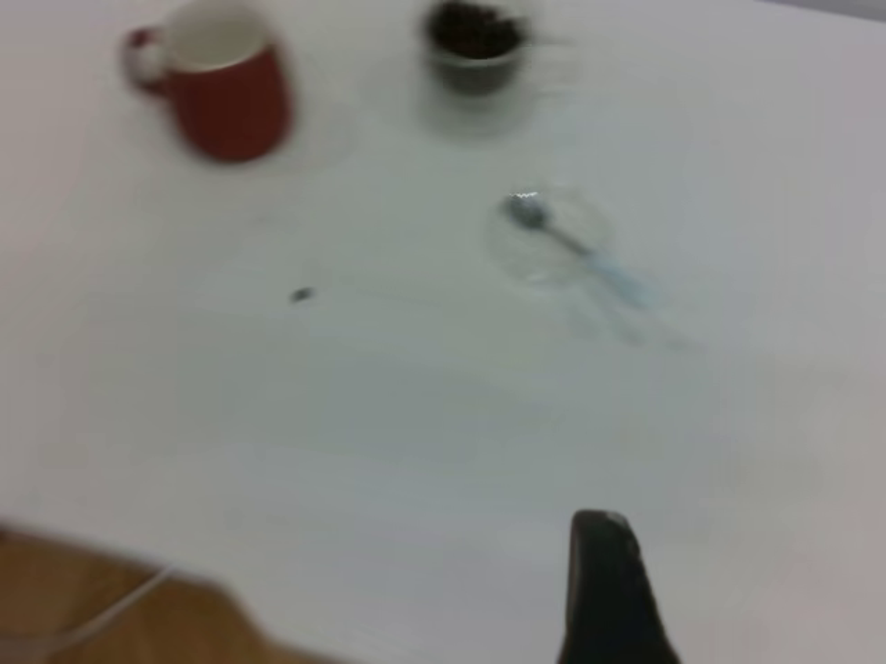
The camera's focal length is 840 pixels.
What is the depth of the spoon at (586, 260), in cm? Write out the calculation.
Actual span ~ 12.5 cm
Endpoints: (512, 194), (640, 308)
Apparent span = sqrt((640 - 512)**2 + (308 - 194)**2) = 171 px
Distance from the camera = focal length * actual span / apparent span = 840 * 12.5 / 171 = 61.4 cm
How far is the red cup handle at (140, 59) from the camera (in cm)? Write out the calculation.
Actual span ~ 4.5 cm
Endpoints: (137, 30), (145, 90)
Apparent span = sqrt((145 - 137)**2 + (90 - 30)**2) = 61 px
Distance from the camera = focal length * actual span / apparent span = 840 * 4.5 / 61 = 62.0 cm
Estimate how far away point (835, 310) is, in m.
0.557
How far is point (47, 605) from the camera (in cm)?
122.3
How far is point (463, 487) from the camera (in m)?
0.496
